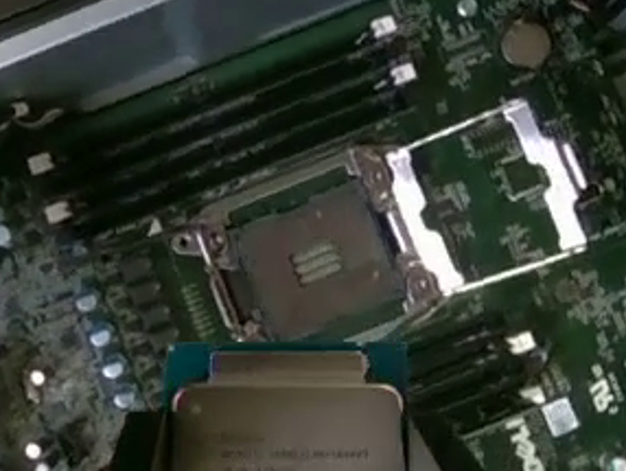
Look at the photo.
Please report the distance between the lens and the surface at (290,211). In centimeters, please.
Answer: 35.3 cm
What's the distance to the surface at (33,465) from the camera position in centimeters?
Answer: 34.1 cm
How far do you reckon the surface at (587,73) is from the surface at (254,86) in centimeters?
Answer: 13.8 cm
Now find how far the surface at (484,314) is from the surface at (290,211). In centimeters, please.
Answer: 8.9 cm
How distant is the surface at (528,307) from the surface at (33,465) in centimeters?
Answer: 20.9 cm
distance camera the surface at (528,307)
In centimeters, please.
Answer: 36.4 cm
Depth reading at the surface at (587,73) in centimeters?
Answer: 36.6 cm
